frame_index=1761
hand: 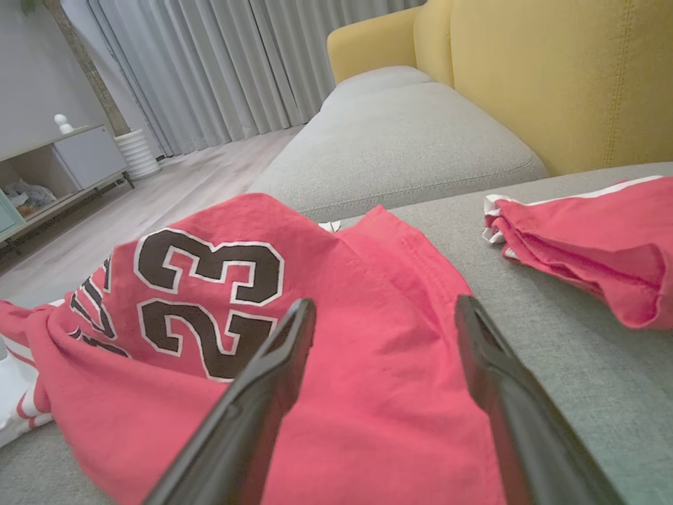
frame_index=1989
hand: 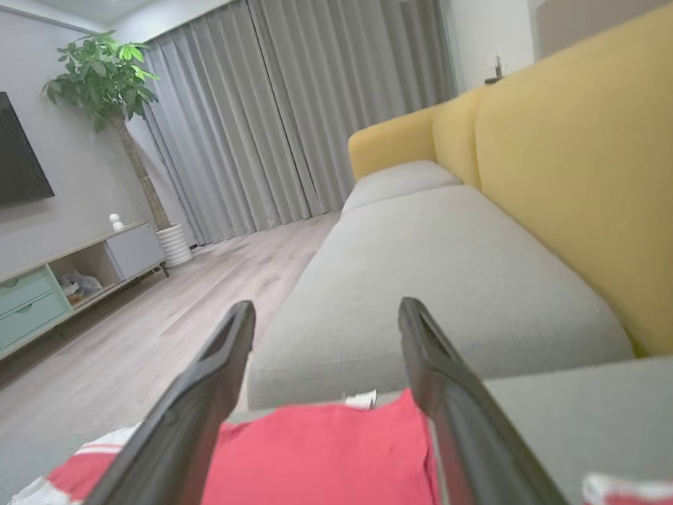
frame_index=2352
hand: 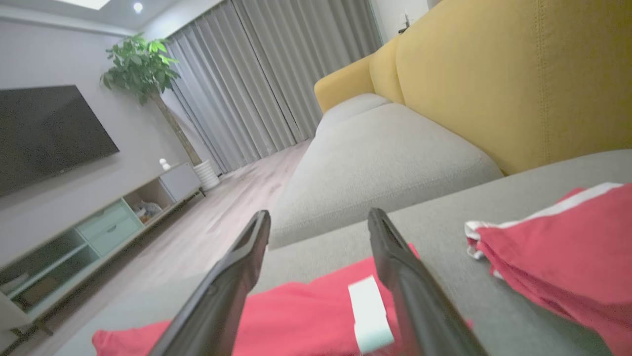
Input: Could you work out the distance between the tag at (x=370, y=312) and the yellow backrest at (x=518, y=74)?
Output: 485mm
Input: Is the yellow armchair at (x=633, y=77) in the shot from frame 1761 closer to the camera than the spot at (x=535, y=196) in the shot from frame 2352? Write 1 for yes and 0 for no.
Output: 0
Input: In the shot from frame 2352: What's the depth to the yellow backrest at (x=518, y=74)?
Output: 407mm
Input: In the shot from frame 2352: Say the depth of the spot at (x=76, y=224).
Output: 1664mm
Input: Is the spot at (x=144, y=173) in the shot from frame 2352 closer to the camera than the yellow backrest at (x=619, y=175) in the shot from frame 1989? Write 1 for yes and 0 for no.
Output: 0
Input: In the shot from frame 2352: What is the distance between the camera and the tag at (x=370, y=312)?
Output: 188mm
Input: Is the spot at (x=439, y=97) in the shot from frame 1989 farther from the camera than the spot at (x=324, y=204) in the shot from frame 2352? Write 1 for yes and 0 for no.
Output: 1
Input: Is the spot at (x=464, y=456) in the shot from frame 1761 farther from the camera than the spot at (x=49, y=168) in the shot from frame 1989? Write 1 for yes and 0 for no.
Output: 0
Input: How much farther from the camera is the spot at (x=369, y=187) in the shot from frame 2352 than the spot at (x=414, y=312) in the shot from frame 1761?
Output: 352mm
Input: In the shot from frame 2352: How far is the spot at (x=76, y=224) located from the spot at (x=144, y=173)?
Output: 1131mm
